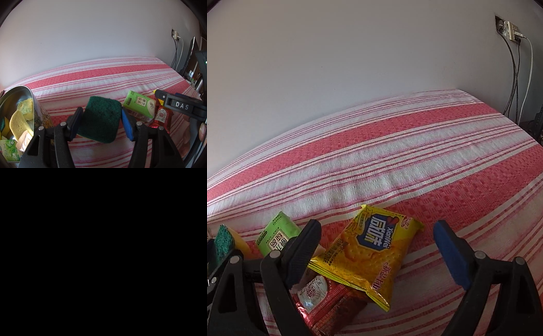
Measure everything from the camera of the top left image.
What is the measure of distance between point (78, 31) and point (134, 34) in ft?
0.903

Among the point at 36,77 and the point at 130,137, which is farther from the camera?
the point at 36,77

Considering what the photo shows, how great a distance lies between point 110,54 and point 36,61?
363 mm

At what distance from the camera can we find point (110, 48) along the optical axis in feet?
1.112

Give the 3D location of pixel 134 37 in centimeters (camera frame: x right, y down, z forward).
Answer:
(17.0, -26.2, 32.4)

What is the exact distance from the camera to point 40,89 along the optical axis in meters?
0.204

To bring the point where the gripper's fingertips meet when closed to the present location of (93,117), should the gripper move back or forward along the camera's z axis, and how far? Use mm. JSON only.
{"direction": "back", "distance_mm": 30}

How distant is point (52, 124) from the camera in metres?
0.122

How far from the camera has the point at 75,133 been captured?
0.241 feet

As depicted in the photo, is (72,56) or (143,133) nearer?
(143,133)

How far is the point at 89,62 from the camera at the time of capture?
326 millimetres

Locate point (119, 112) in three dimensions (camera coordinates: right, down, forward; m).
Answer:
(0.024, 0.033, 0.103)

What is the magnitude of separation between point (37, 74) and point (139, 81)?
0.431m

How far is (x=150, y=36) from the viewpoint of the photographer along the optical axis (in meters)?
0.331

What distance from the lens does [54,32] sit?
216 mm

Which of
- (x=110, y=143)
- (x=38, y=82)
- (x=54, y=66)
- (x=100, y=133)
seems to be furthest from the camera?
(x=54, y=66)

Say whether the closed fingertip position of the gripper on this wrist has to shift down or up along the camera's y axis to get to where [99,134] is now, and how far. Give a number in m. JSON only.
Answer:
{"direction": "down", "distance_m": 0.022}

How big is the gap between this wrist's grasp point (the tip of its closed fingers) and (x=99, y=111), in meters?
0.026

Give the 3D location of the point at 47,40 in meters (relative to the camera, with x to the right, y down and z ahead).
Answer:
(-0.222, -0.200, 0.224)

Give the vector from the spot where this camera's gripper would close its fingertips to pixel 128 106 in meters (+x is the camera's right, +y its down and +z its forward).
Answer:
(0.049, -0.002, 0.002)

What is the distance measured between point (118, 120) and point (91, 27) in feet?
1.098

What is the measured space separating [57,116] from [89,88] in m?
0.108

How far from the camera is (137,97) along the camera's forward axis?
0.144 m

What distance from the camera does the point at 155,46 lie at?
38.4 cm

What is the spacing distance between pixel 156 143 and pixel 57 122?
0.164 m

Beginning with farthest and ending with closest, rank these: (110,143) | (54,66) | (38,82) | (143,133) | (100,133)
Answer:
(54,66) > (38,82) > (110,143) > (100,133) > (143,133)

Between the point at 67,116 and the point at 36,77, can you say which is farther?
the point at 36,77
